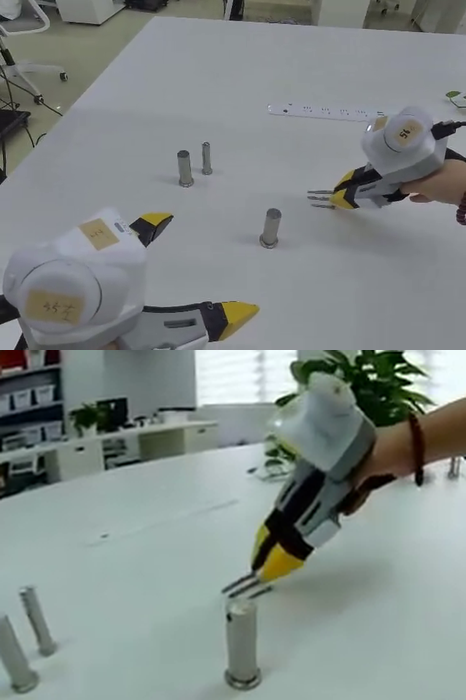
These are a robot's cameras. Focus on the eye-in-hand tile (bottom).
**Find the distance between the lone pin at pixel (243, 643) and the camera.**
Around 212 mm.

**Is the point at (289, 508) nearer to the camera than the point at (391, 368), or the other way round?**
The point at (289, 508).

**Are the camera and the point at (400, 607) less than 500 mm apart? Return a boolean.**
True

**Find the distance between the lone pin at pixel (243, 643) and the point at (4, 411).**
Around 5261 mm.

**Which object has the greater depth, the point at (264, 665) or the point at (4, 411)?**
The point at (4, 411).

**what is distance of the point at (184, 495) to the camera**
Around 710 mm.

